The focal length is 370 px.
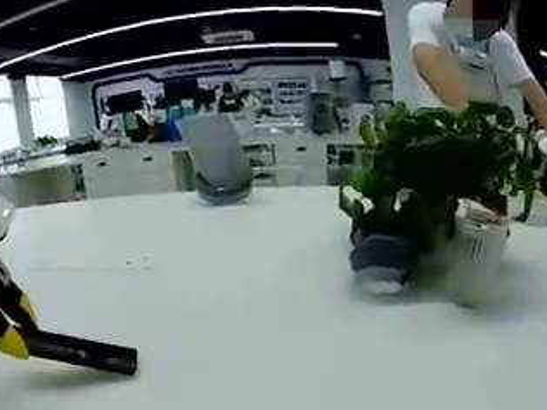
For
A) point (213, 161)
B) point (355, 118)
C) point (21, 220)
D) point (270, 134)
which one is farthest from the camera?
point (355, 118)

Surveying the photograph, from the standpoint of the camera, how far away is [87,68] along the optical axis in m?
5.255

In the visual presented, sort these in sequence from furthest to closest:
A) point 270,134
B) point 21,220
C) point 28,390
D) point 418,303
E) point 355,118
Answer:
point 355,118 > point 270,134 > point 21,220 > point 418,303 > point 28,390

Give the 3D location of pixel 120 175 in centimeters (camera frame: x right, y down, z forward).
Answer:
(-118.1, -25.8, 269.7)

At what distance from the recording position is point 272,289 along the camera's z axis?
53.6cm

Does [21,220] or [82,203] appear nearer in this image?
[21,220]

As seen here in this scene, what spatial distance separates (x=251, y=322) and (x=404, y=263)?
23.9cm

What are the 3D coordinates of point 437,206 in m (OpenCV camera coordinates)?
(0.255, -0.008, 0.528)

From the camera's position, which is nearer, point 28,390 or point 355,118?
point 28,390

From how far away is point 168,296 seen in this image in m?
0.512

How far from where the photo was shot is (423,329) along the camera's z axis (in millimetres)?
434

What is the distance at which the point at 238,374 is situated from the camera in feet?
1.151

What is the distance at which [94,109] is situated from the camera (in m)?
5.406

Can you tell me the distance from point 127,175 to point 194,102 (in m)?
2.822

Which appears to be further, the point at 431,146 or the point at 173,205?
the point at 173,205

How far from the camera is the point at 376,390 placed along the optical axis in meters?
0.330

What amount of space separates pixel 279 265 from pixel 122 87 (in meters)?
5.782

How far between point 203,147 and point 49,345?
144.5cm

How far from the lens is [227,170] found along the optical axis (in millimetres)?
1734

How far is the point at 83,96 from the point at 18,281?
19.016 ft

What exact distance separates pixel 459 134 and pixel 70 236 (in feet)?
2.813

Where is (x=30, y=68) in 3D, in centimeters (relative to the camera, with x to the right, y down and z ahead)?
(-367.5, -246.6, 472.9)

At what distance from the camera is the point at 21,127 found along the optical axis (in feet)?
15.517
